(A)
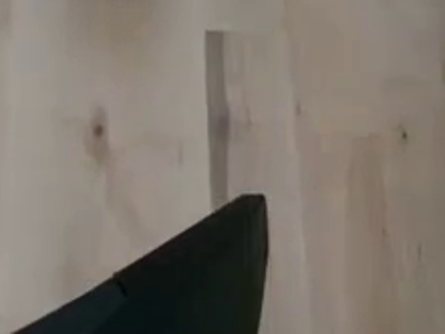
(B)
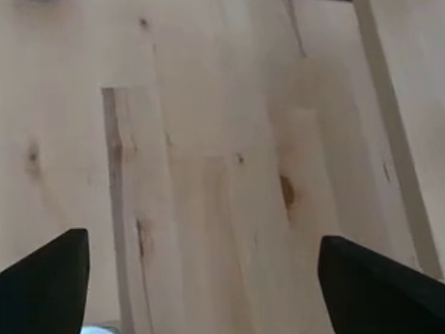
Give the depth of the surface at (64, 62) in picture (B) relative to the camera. The surface at (64, 62) in picture (B) sits about 33.4 cm away.
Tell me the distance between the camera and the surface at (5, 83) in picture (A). About 32.9 cm from the camera.
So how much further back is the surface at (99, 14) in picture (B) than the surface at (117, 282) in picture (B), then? It's 6.2 cm farther away.
